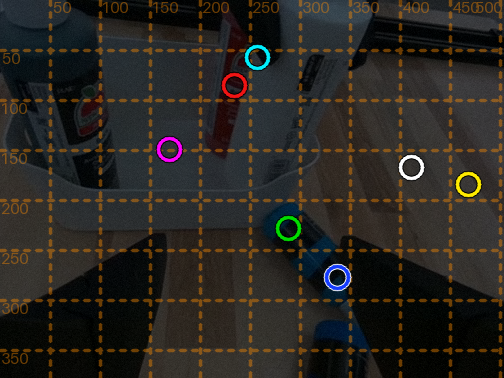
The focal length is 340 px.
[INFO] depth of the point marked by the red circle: 258 mm
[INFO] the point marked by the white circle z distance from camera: 370 mm
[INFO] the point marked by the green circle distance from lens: 250 mm
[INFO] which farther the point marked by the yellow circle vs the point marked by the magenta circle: the point marked by the yellow circle
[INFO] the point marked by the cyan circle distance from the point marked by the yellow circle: 304 mm
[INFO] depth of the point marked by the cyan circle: 173 mm
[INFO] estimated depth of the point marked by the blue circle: 240 mm
